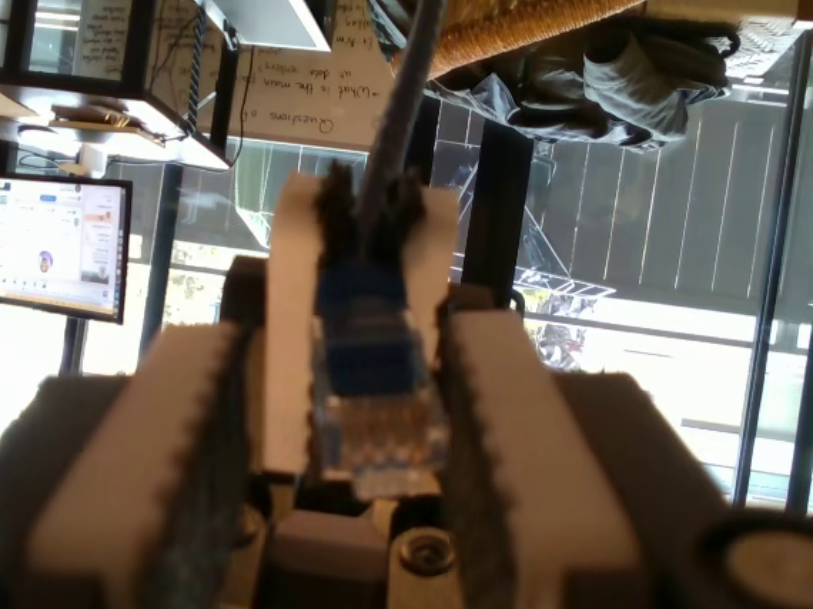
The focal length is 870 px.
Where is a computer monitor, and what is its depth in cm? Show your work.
Pixel: (44, 241)
Opposite edges: (39, 307), (48, 179)
Size in the image = √((48 − 39)² + (307 − 179)²) = 128 px
True size ≈ 32.5 cm
Depth = focal length × true size / size in the image = 870 × 32.5 / 128 = 220.9 cm
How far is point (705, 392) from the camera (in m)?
3.096
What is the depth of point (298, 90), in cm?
254.6
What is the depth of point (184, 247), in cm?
304.7
